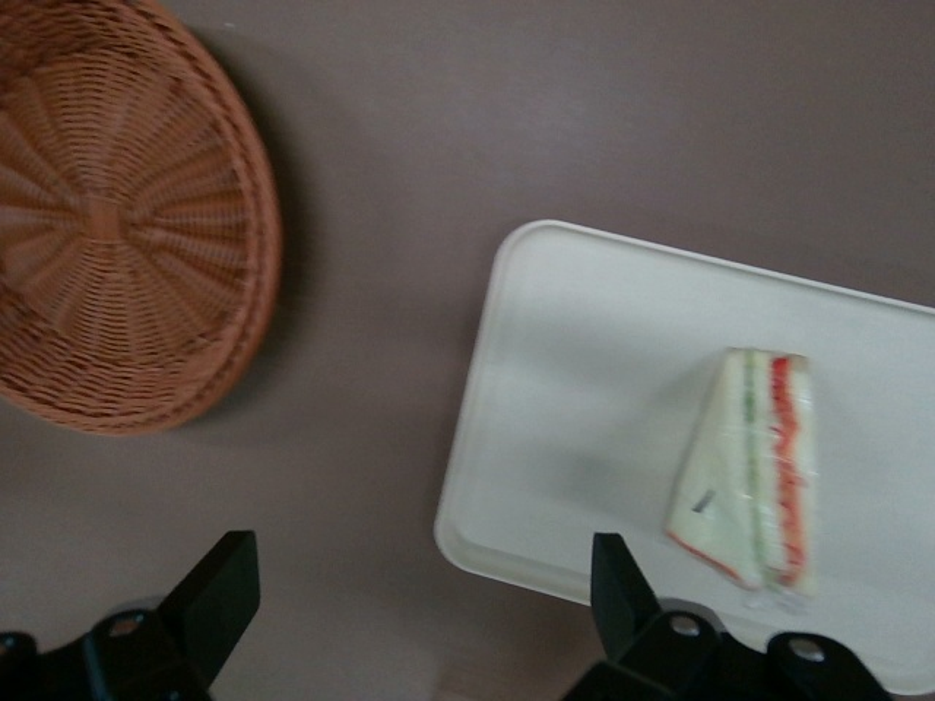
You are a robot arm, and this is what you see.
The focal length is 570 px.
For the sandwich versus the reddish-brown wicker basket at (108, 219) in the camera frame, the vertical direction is down.
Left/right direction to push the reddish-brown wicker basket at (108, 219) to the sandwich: right.
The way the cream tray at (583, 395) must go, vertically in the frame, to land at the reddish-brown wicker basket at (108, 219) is up.
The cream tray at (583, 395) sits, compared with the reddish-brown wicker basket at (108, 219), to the right in the photo.
